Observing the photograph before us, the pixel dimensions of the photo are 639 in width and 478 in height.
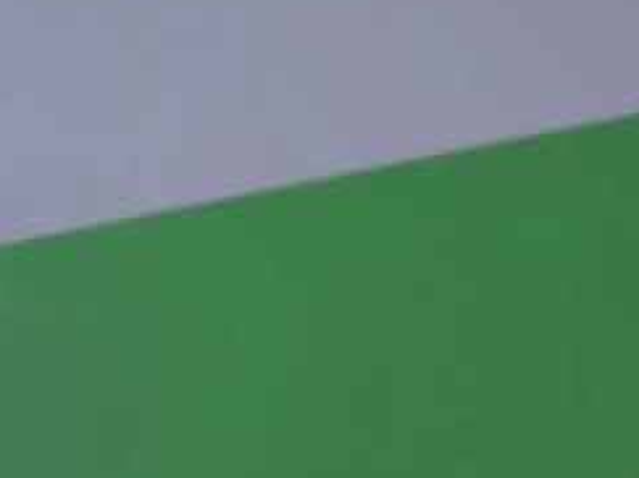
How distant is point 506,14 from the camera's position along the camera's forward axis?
296mm

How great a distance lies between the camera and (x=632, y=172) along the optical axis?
0.27 m

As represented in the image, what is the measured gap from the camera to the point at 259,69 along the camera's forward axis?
29.8 cm

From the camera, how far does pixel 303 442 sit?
0.827ft

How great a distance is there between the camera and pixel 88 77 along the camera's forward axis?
305 mm

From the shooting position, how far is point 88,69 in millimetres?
306

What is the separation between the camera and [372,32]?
299 millimetres

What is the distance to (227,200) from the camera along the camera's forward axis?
0.925 feet
